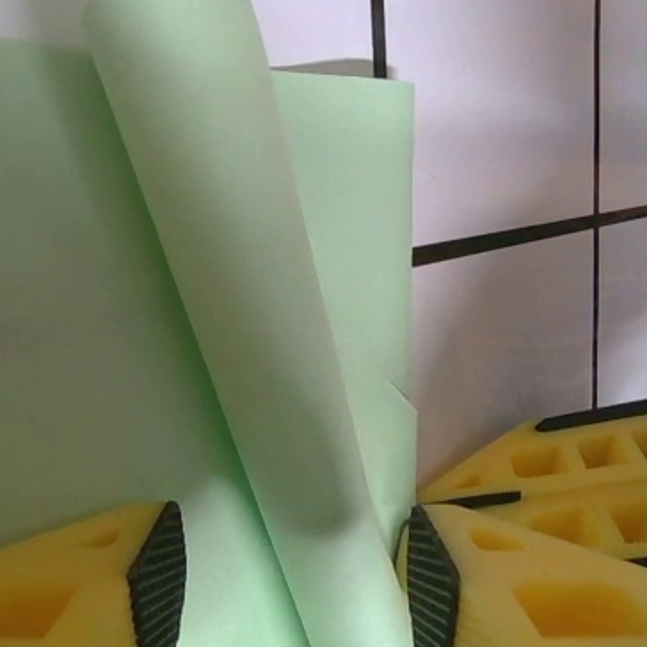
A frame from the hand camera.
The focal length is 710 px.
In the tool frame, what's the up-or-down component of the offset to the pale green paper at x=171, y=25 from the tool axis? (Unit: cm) up: 6.2
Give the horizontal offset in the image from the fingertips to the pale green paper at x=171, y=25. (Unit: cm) left: 1.5
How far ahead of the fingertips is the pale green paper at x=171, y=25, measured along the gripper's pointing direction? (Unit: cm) 1.8
